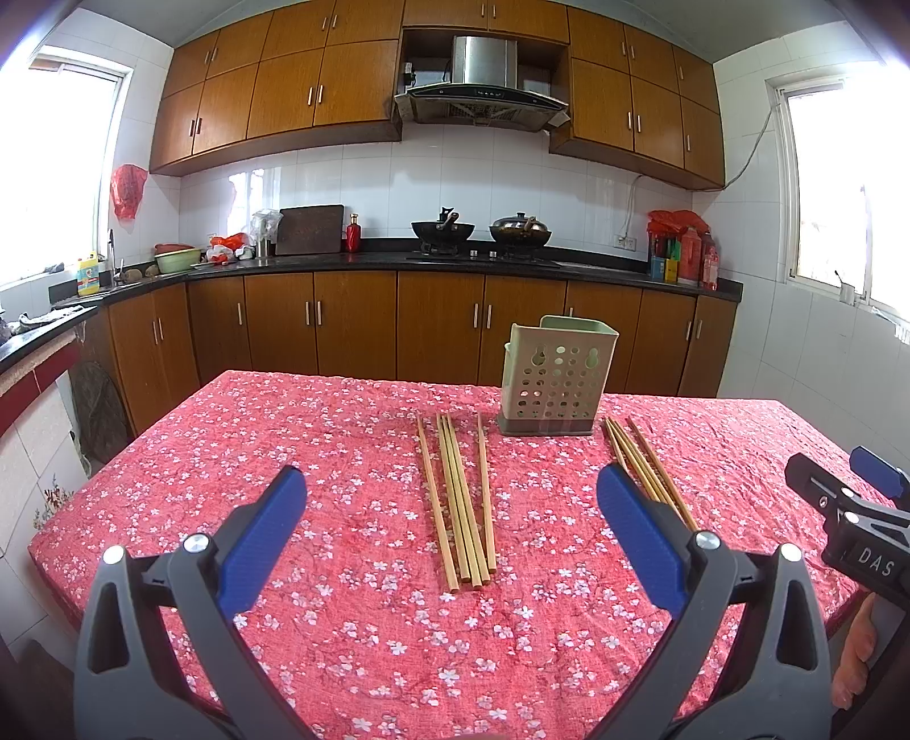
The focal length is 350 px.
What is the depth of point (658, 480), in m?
0.324
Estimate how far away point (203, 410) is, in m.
0.407
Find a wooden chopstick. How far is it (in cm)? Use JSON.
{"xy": [427, 466], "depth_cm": 34.7}
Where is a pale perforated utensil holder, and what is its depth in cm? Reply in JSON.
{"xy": [557, 363], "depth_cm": 38.8}
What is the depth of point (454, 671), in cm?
15.1
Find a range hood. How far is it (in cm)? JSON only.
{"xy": [482, 93], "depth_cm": 122.9}
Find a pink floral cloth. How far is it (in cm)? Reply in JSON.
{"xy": [355, 628], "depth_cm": 17.5}
